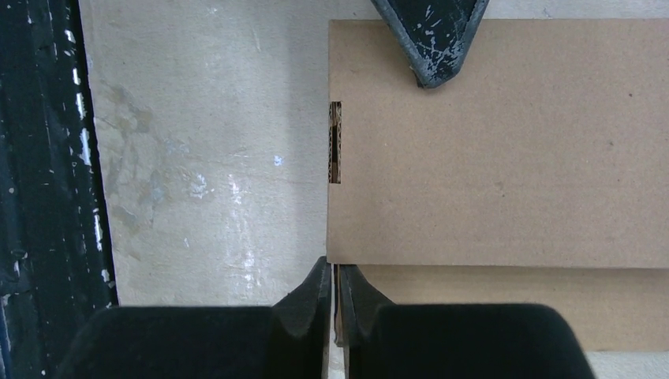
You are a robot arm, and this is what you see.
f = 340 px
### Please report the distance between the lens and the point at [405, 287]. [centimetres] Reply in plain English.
In this image, the depth of the point at [405, 287] is roughly 17.9 centimetres.

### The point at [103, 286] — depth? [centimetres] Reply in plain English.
From the viewpoint of this photo, the point at [103, 286] is 18.6 centimetres away.

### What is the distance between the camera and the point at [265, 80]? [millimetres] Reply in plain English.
In this image, the depth of the point at [265, 80] is roughly 176 millimetres.

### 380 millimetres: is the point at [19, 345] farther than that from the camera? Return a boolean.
false

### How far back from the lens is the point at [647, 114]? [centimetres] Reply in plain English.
The point at [647, 114] lies at roughly 12.2 centimetres from the camera.

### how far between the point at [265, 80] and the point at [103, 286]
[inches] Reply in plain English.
The segment joining the point at [265, 80] and the point at [103, 286] has a length of 5.6 inches.

